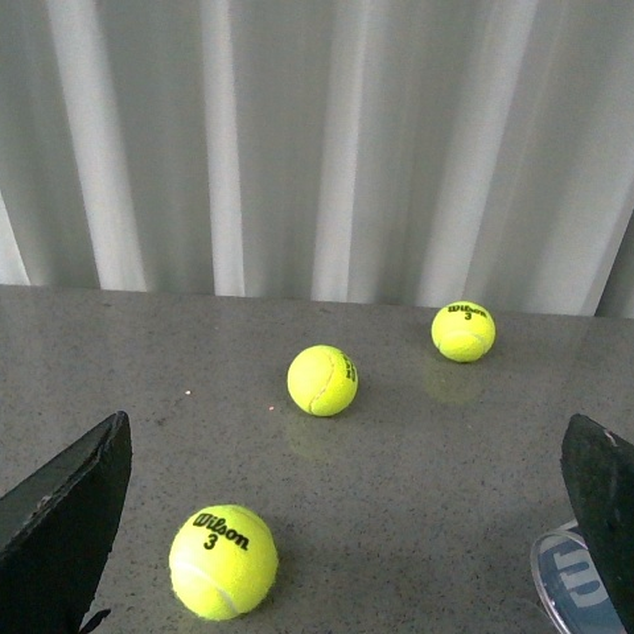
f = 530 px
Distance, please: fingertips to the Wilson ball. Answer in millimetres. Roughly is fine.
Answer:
247
